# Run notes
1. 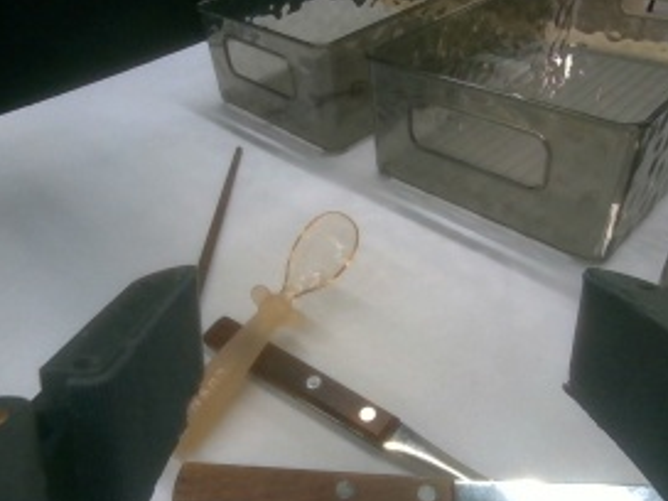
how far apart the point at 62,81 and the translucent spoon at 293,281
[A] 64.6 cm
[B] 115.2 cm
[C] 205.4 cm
B
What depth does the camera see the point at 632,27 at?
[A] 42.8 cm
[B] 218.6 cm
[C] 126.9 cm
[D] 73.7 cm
A
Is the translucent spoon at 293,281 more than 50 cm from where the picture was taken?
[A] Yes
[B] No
B
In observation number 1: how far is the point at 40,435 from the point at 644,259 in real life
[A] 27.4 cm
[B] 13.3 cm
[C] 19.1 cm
A
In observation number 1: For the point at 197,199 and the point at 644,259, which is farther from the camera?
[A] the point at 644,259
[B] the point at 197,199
B
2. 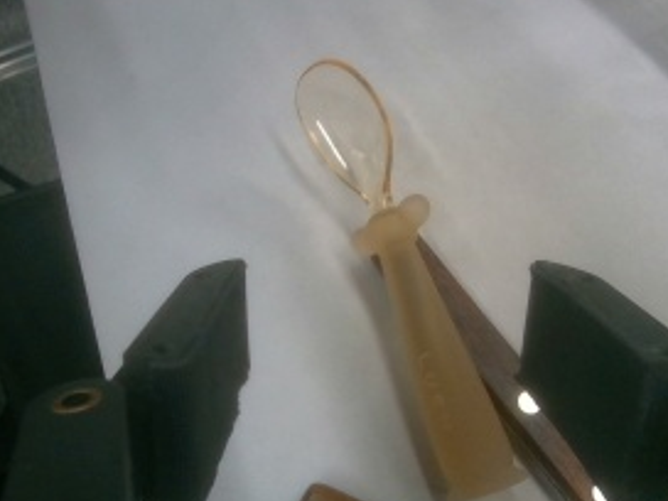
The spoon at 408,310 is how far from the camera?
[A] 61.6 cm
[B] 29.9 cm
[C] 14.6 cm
C
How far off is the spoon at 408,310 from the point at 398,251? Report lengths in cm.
1.7 cm
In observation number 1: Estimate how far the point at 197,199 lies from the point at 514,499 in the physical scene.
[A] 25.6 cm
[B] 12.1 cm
A
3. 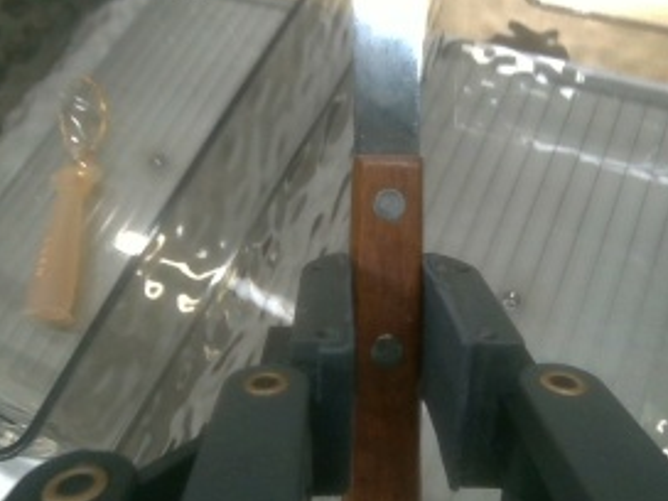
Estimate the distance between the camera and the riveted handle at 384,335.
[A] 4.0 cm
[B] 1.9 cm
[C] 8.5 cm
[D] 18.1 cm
C
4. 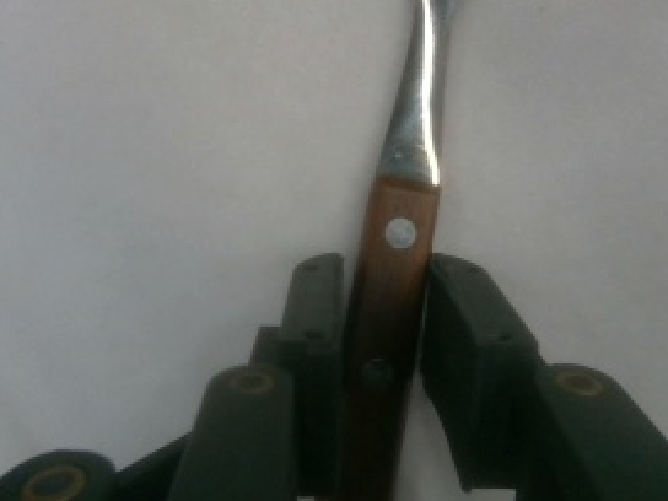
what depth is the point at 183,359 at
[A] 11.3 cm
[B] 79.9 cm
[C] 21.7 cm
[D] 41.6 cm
A
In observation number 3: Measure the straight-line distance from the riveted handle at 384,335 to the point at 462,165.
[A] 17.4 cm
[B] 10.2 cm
A
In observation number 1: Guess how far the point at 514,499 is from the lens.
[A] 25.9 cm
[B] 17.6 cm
B
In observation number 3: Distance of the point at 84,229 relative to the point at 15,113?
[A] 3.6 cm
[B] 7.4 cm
B
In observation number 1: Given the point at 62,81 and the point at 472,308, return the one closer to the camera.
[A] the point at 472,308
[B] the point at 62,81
A
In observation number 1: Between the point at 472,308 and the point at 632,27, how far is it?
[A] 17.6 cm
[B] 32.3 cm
B
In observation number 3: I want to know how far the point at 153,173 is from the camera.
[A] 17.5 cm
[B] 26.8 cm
B
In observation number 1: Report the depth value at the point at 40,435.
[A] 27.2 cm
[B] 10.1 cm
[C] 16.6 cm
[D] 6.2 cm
D
